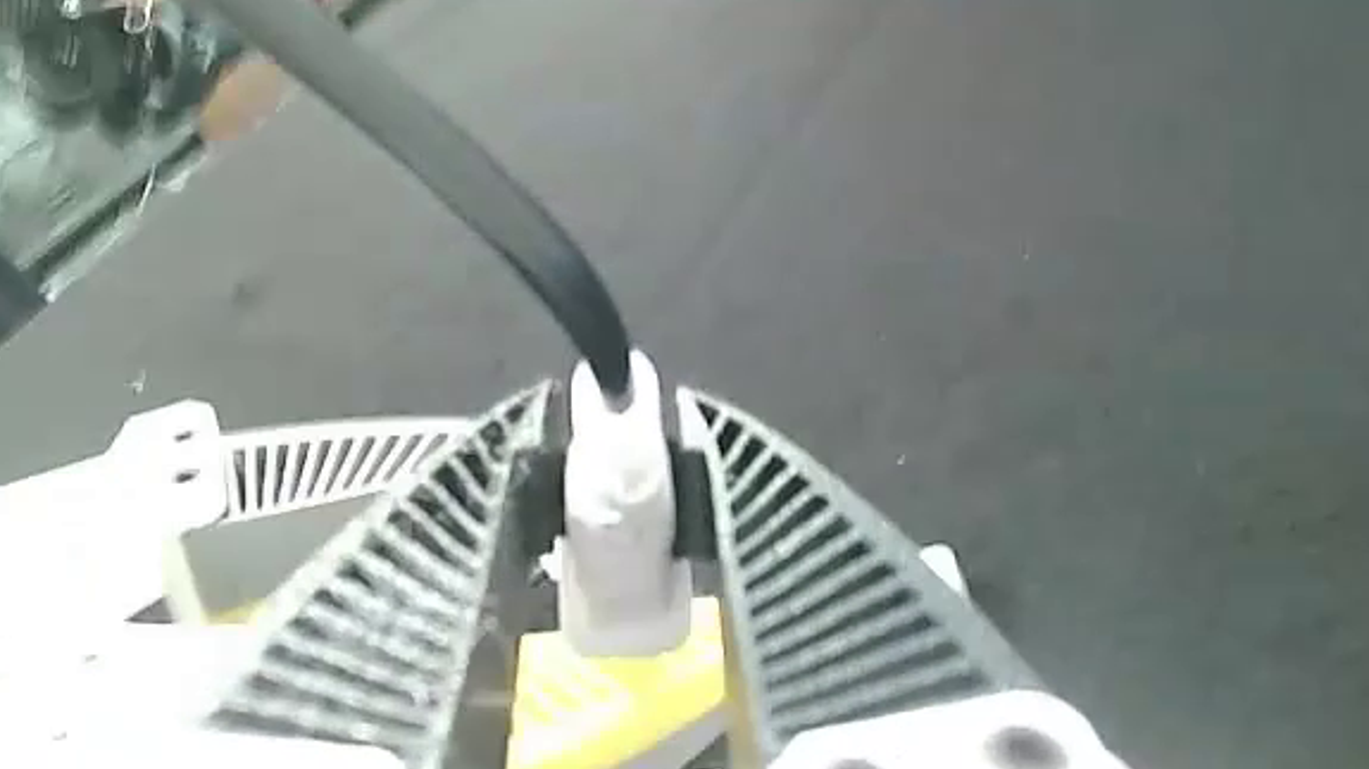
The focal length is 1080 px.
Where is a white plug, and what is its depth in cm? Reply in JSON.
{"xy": [624, 589], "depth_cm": 11.8}
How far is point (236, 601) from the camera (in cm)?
19.3
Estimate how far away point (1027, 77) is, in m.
0.396
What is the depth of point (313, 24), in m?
0.083
